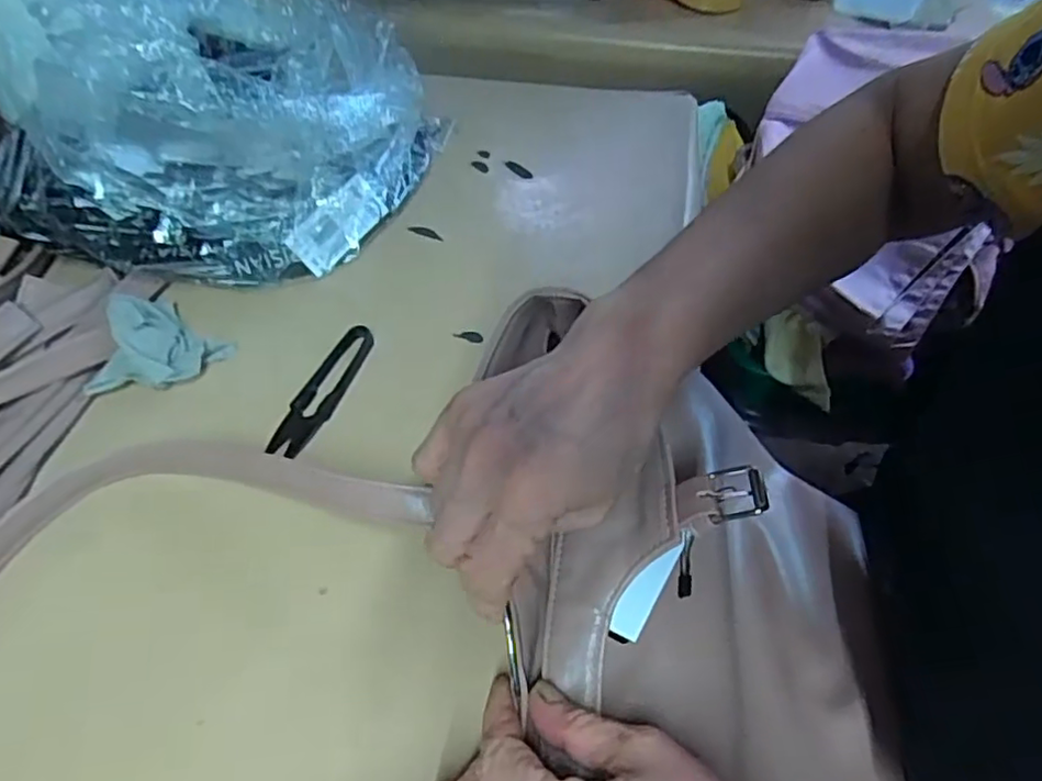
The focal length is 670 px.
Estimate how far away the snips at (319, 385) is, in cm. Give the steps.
Endpoints: (370, 330), (272, 454)
Actual size ~ 9.1 cm
Size in pixels = sqrt((370 - 272)**2 + (454 - 330)**2) = 158 px
Depth = focal length * actual size / size in pixels = 670 * 9.1 / 158 = 38.6 cm
